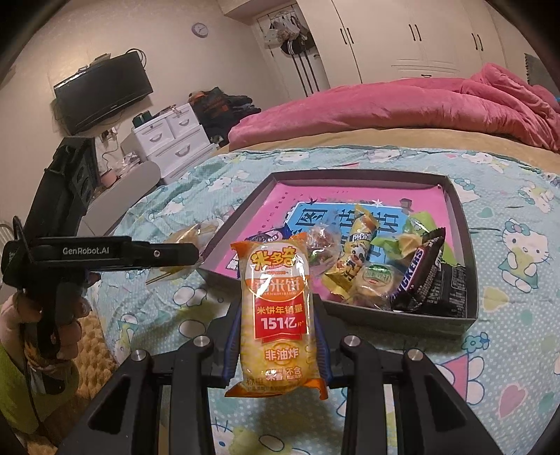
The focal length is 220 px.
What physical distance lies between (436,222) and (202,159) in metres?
1.619

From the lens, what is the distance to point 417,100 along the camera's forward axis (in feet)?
1.398

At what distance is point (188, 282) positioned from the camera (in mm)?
275

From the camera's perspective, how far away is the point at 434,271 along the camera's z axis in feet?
0.448

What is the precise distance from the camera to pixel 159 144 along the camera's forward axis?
119.5cm

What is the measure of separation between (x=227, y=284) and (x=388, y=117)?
59.6cm

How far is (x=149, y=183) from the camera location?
1.147 meters

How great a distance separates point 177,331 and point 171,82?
2165 mm

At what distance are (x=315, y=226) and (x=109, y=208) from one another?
49.95 inches

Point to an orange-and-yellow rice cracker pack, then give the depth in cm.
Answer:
[277,308], 10.0 cm

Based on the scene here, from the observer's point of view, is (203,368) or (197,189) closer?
(203,368)

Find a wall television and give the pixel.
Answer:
[102, 91]

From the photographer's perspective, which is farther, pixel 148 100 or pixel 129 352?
pixel 148 100

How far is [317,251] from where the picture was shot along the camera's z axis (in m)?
0.201

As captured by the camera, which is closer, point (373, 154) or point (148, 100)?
point (373, 154)

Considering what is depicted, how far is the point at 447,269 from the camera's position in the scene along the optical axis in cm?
14.3

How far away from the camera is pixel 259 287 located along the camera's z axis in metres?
0.107

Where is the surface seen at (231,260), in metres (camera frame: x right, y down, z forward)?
(-0.060, 0.021, 0.279)

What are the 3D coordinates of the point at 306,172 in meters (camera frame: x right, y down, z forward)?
(0.049, -0.123, 0.348)
